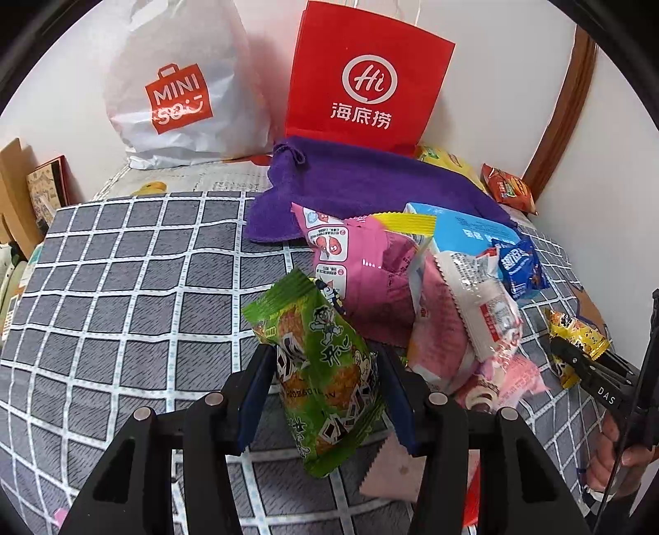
Measured in 3D, the distance from the white plastic bag at (181, 91) to the red paper bag at (363, 78) is 254 mm.
The z-distance from the camera to the purple towel at (371, 185) is 330 mm.
The purple towel at (371, 185) and the green snack packet at (321, 371) are 300 mm apart.
Out of the white plastic bag at (181, 91) and the surface at (478, 408), closest to the camera is the surface at (478, 408).
Measured from the camera, the closer of the green snack packet at (321, 371) and the red paper bag at (363, 78) is the green snack packet.
In terms of distance to the camera, between the surface at (277, 109) and the grey checked bedspread at (124, 288) the larger belongs to the surface at (277, 109).
Relative to the camera, the surface at (316, 368) sits at a depth of 93 mm.
